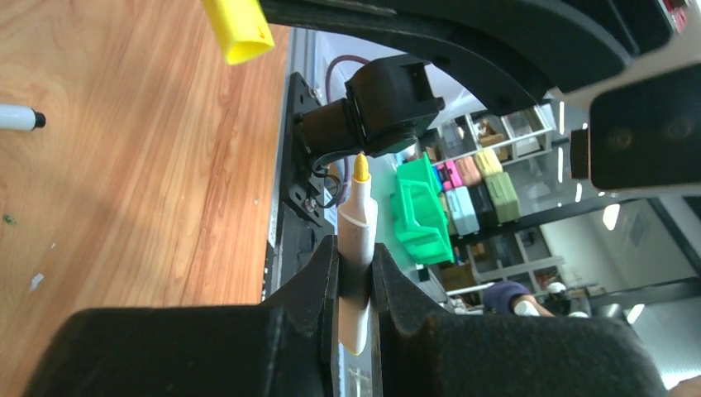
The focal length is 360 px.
Input: Depth to the spot at (386,16), please. I need it in centimeters. Digits only.
Output: 10.0
Input: Does the spot at (646,106) sit beyond the 30 centimetres mark from the camera?
Output: No
Input: Could you work out the distance between the spot at (481,179) and the spot at (72,84)? I need it in centimeters. Digits only.
Output: 410.7
Input: How far back from the lens is the spot at (72,84)? I need it in centimeters. Digits only.
Output: 17.5
Input: What's the z-distance of the spot at (0,139) from the camera? I need it in centimeters. Digits only.
Output: 14.1
